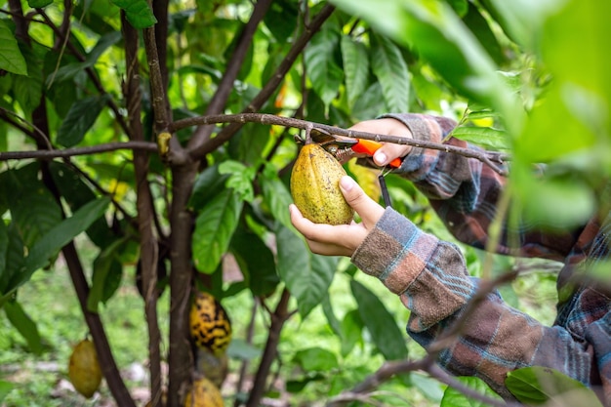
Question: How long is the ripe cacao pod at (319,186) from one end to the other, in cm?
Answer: 13.0 cm

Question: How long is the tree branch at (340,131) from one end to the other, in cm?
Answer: 50.8 cm

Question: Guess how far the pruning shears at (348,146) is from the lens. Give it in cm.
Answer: 147.5 cm

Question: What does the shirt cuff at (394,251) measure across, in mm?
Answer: 108 mm

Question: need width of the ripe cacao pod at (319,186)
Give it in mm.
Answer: 91 mm

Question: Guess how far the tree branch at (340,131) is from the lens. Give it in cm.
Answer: 134.6 cm

